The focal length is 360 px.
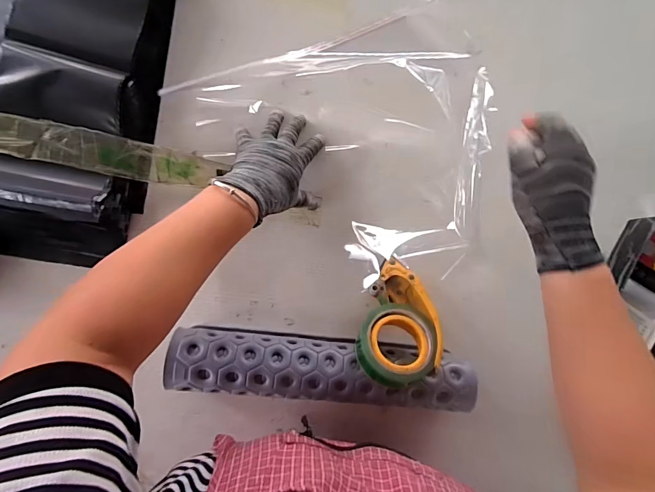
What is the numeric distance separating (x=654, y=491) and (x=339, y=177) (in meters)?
0.454

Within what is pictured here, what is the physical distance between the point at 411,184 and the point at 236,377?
1.172 feet

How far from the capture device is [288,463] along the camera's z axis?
0.319 m

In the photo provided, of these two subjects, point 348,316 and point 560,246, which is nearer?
point 560,246

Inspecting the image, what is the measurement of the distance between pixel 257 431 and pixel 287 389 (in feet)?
0.376

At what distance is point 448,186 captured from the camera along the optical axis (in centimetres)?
52.7

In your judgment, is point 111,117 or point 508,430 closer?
point 111,117

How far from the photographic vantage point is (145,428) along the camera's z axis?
51.6cm

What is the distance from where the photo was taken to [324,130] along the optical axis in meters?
0.535

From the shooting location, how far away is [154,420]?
0.523 metres

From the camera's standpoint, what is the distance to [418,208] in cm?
53.3

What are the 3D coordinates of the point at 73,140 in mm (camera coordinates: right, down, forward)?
(-322, -134, 463)

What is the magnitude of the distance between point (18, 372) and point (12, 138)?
0.345m

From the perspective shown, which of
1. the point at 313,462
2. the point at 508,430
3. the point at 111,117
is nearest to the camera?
the point at 313,462

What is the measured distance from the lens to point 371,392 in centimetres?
46.3

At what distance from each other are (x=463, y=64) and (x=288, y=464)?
1.927 ft

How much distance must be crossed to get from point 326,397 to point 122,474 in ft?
0.853

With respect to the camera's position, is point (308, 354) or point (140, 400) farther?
point (140, 400)

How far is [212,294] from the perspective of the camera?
50.9 centimetres

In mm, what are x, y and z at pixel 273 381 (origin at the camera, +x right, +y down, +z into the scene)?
(-66, 166, 449)

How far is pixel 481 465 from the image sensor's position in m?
0.596

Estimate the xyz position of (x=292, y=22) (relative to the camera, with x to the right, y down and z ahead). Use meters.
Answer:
(-0.052, -0.335, 0.541)

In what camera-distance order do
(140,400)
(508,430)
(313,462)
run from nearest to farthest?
(313,462), (140,400), (508,430)
